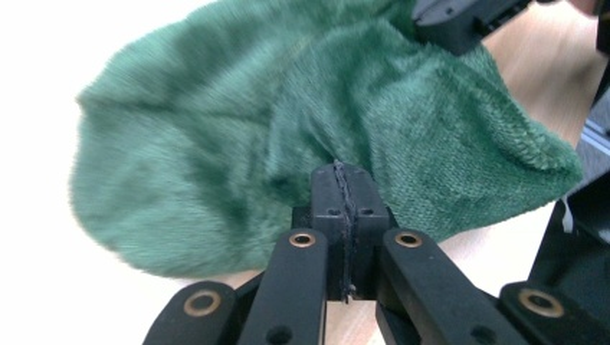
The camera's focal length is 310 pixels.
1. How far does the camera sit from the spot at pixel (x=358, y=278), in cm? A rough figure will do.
8
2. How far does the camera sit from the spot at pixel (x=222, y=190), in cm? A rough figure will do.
13
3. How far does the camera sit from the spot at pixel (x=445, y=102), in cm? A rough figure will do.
12
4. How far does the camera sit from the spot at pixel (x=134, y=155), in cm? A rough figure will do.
13
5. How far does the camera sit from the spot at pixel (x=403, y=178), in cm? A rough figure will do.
11
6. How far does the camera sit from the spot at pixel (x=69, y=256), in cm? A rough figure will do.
13
